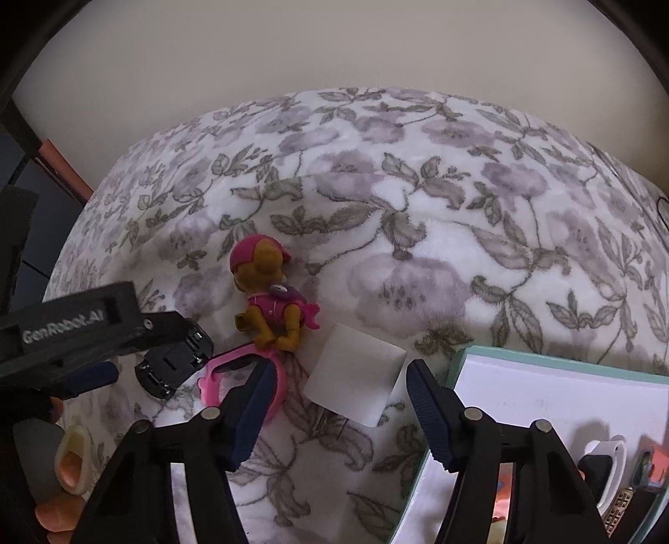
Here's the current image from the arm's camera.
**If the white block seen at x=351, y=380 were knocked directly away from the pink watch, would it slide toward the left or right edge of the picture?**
right

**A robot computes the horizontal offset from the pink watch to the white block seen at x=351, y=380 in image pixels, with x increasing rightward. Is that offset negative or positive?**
positive

